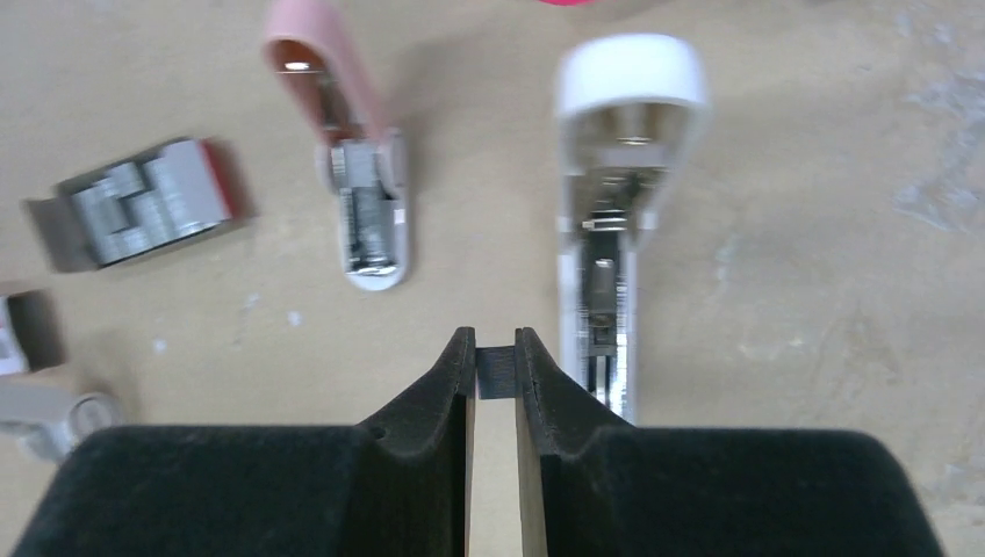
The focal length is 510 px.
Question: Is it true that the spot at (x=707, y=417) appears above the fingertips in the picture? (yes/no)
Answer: No

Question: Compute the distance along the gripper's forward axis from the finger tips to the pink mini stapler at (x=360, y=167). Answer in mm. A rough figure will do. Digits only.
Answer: 74

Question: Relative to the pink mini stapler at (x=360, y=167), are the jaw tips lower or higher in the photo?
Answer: Lower

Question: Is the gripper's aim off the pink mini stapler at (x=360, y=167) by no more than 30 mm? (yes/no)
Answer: No

